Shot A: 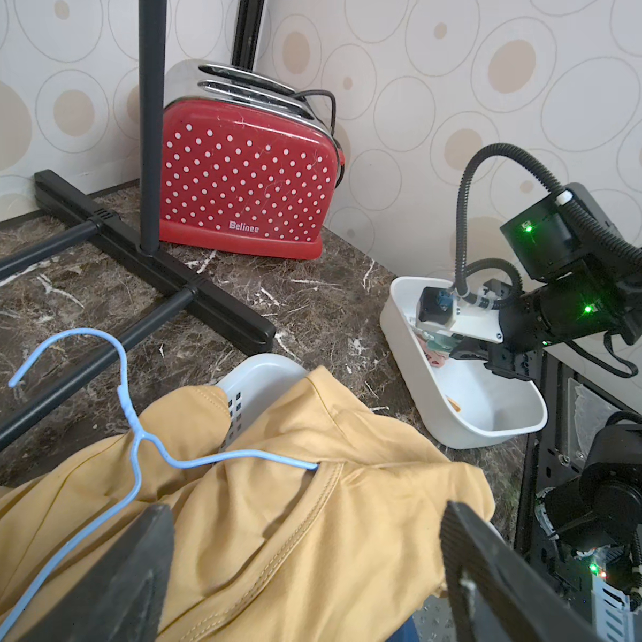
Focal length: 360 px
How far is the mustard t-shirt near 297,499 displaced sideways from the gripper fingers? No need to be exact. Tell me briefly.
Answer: It comes to 6 mm left.
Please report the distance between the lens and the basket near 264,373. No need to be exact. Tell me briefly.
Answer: It's 320 mm away.
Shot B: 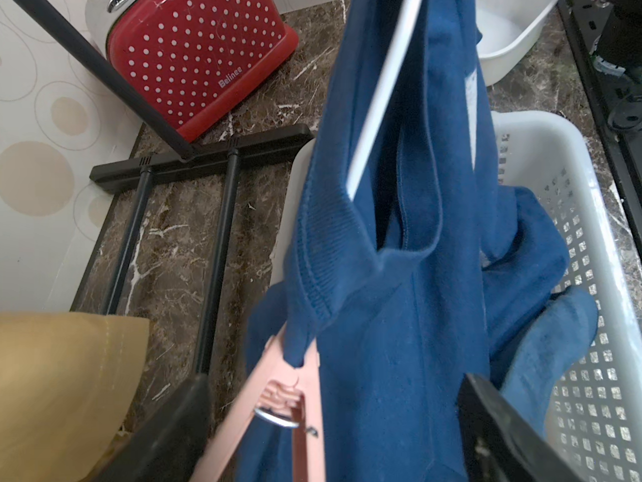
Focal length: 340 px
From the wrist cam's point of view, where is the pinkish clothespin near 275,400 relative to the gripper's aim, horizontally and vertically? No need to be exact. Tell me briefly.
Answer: Shift 18 mm left and 7 mm down.
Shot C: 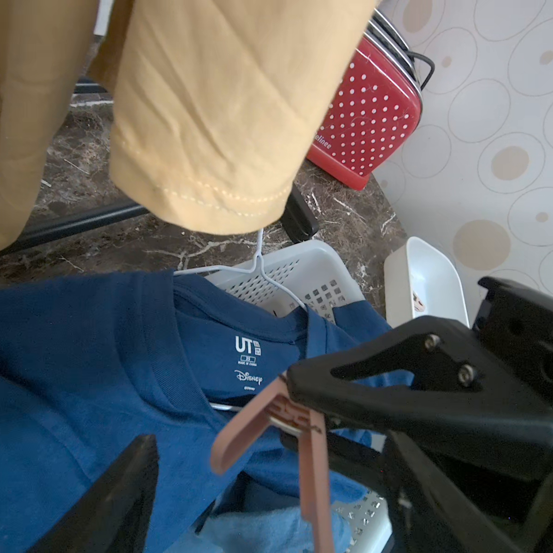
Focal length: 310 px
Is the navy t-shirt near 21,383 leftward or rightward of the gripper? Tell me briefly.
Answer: The navy t-shirt near 21,383? left.
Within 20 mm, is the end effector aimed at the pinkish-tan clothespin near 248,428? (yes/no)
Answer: Yes.
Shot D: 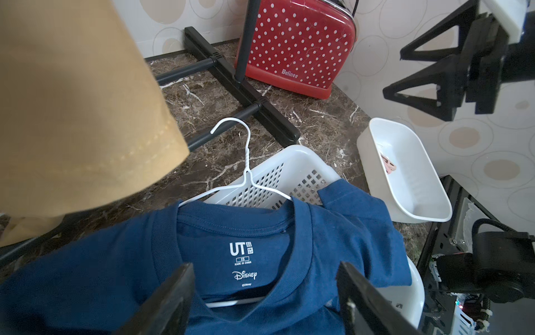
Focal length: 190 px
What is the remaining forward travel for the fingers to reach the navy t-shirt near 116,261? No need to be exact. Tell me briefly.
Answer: About 41 mm.
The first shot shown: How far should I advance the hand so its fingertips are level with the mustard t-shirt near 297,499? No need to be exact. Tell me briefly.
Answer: That'd be 82 mm.
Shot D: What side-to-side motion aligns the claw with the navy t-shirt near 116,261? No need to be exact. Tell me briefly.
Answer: Roughly 122 mm left for the navy t-shirt near 116,261.
